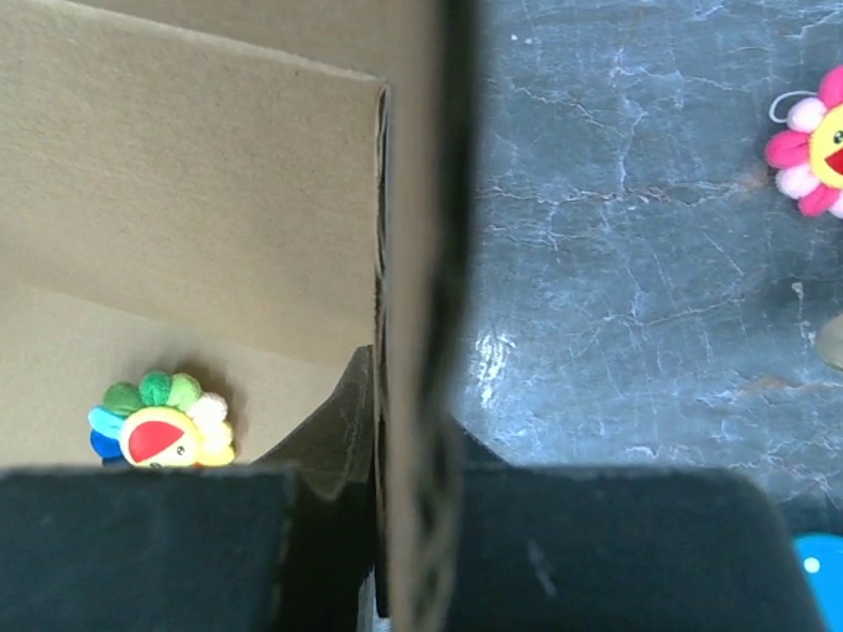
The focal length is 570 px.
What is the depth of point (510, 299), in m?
0.287
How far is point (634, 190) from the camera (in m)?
0.280
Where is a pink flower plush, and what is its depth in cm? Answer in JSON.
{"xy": [814, 155], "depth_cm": 25.5}
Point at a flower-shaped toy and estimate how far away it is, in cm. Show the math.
Pixel: (161, 423)
Endpoints: (90, 421), (226, 418)
Apparent size = √((226 − 90)² + (421 − 418)²) = 136 px
Physical size ≈ 6.6 cm
Distance from the camera = focal length × physical size ÷ apparent size = 570 × 6.6 ÷ 136 = 27.7 cm
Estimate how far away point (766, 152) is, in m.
0.264
